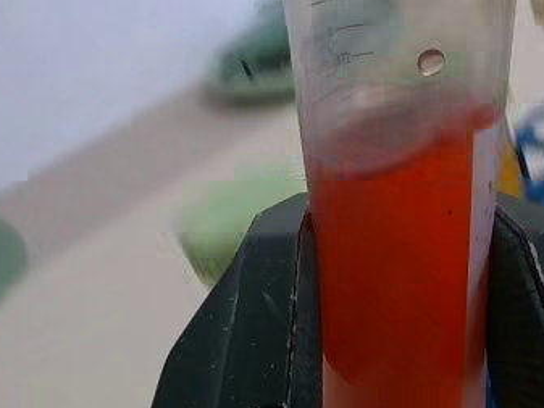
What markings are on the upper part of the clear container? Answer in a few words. Short dark graduation lines
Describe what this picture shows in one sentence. A dark gripper holds a clear plastic tube partly filled with red-orange liquid, with a pale surface and blurry green objects behind it.
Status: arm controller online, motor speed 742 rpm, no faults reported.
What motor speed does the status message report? The reported motor speed is 742 rpm.
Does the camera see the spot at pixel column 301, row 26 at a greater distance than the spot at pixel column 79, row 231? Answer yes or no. No
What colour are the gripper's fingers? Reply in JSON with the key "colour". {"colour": "black"}
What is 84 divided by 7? 84 divided by 7 is 12.
